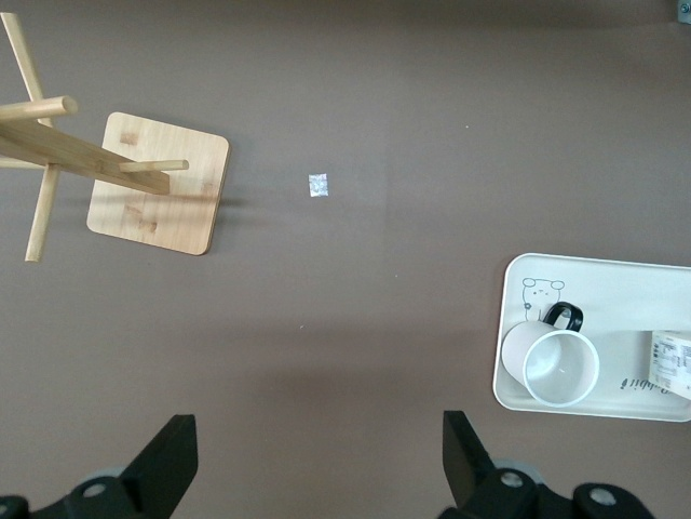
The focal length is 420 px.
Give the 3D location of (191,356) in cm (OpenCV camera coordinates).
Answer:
(-21.6, 12.6, 57.2)

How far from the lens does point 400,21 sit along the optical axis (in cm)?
56.0

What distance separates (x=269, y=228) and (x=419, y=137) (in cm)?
23.8

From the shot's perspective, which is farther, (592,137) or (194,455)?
(592,137)

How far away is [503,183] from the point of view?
22.65 inches

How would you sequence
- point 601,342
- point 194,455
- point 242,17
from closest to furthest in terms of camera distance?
1. point 194,455
2. point 242,17
3. point 601,342

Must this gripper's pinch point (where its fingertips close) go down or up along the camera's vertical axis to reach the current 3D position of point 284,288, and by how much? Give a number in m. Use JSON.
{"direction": "up", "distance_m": 0.030}

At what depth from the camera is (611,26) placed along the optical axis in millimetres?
570

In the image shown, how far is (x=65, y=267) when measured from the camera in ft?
1.840

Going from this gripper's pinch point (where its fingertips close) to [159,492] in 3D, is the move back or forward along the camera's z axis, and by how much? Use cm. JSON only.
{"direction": "back", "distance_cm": 4.3}

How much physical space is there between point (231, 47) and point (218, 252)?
10.80 inches

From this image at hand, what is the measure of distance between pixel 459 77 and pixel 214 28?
33.5 centimetres

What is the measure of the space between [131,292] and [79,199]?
14.2cm

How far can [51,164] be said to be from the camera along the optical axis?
0.329 metres

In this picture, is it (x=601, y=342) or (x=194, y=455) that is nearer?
(x=194, y=455)

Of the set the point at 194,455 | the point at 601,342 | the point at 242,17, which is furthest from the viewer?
the point at 601,342

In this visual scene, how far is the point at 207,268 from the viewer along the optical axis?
1.861 ft

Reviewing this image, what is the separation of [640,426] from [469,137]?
1.582ft

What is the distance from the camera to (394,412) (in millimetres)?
585

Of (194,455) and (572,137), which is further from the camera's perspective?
(572,137)

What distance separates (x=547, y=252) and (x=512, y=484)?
54.1 centimetres

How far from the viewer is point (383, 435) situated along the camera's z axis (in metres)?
0.586

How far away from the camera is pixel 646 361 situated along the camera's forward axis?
595 mm

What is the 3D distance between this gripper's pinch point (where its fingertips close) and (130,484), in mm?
72

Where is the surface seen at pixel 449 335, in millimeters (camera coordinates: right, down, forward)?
(140, 99, 583)

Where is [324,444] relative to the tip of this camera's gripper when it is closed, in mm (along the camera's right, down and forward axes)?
(-24, 190, 420)

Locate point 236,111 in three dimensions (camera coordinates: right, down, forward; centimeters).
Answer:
(-15.0, -20.4, 55.8)
